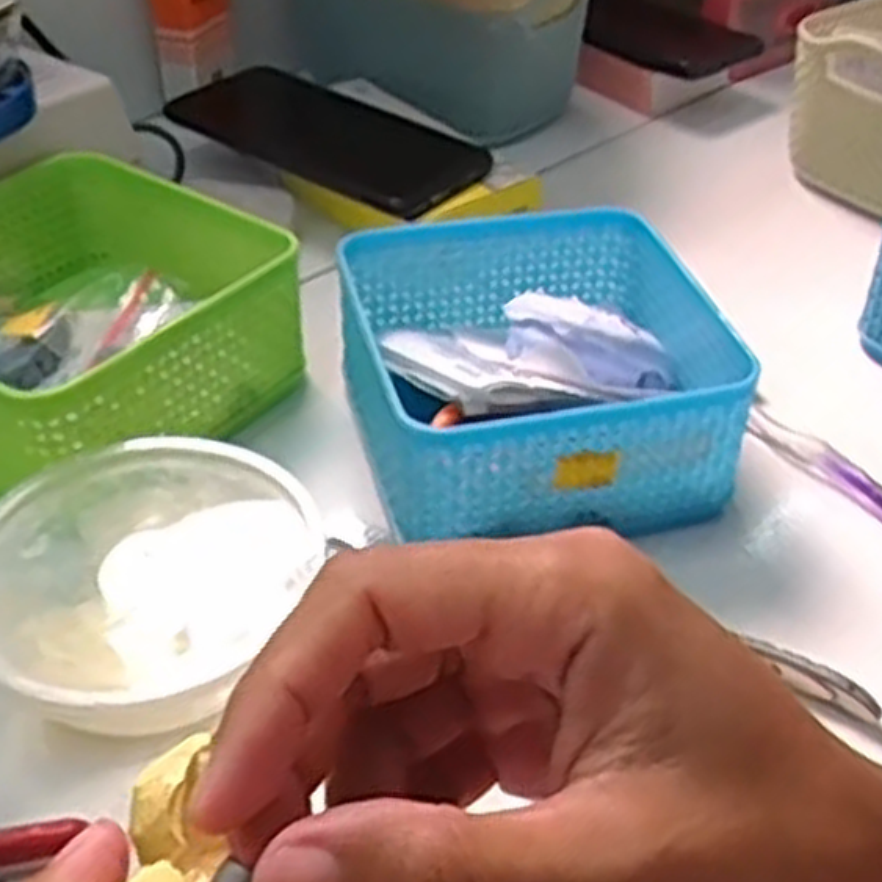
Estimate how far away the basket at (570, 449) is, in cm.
45.0
